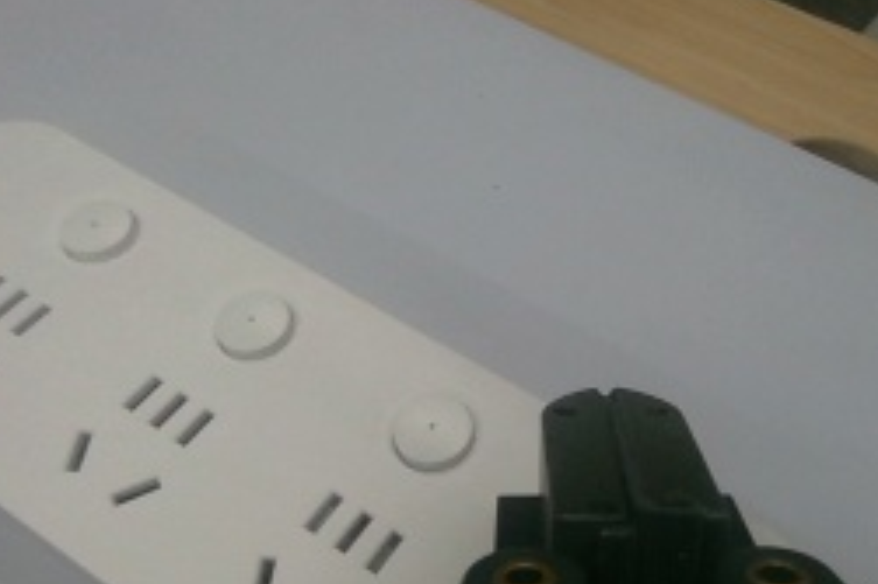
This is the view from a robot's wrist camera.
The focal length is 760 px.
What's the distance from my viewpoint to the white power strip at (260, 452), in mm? Its depth is about 130 millimetres.
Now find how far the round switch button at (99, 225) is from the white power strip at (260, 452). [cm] About 6 centimetres, straight-line.
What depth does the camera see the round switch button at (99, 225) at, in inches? It's 6 inches away.
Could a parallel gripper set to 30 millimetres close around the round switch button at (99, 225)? yes
